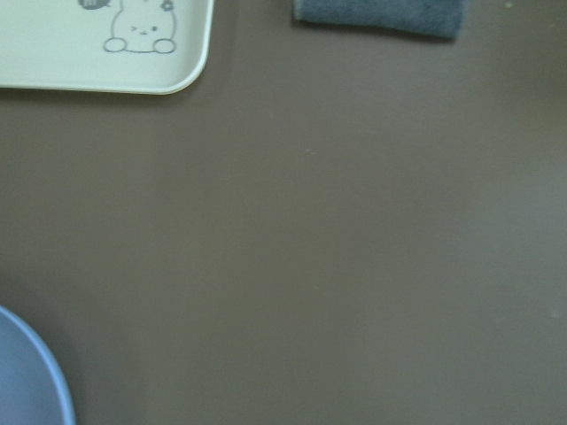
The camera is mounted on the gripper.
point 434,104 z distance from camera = 0.289 metres
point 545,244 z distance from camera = 0.274 metres
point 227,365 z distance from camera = 0.294 metres
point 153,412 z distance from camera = 0.297 metres
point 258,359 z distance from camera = 0.291 metres
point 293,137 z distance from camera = 0.300 metres
